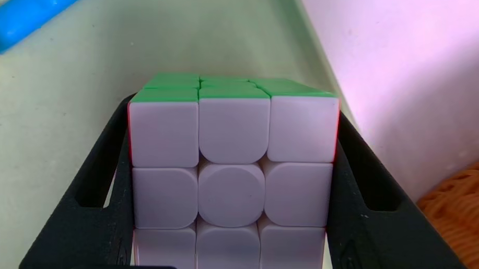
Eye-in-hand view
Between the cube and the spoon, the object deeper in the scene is the spoon.
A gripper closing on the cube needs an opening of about 0.8 inches.
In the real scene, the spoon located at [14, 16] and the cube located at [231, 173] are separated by 4.0 inches, point to point.
